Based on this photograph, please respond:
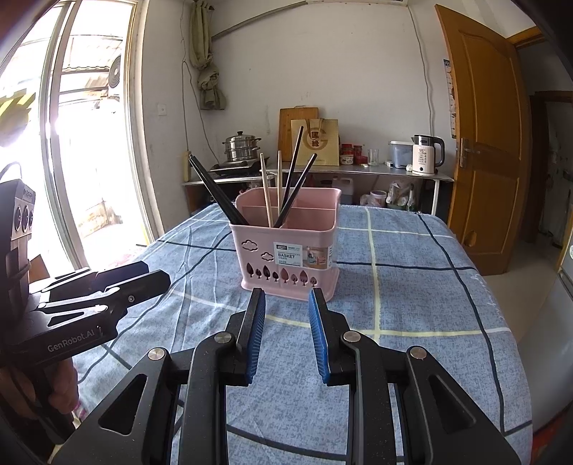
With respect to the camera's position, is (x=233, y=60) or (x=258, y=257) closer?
(x=258, y=257)

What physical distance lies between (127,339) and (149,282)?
0.192m

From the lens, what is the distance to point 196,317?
0.926 ft

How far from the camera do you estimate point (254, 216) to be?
0.330 m

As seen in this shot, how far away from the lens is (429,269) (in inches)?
12.95

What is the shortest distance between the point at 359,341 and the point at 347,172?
1.213m

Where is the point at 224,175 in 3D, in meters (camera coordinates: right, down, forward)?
(-0.411, -0.441, 1.426)

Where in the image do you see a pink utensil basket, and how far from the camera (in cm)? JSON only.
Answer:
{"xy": [287, 258], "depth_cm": 28.9}

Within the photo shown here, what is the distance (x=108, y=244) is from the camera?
2.290 m

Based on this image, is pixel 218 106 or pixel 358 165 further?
pixel 218 106

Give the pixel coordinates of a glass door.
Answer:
(72,143)

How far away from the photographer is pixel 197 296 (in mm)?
323

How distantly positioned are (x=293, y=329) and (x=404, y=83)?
70.12 inches

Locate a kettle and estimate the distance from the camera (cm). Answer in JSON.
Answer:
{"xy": [426, 154], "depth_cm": 98.0}

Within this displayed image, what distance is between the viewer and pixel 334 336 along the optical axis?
8.1 cm

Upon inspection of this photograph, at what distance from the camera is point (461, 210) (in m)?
1.050

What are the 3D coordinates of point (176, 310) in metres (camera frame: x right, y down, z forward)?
(-0.164, 0.107, 0.294)

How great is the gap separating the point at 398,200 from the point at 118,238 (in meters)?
3.272

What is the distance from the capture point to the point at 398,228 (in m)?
0.494

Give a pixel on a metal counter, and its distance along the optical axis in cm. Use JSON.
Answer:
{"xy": [358, 172], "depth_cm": 115.0}

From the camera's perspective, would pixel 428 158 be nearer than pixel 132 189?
Yes
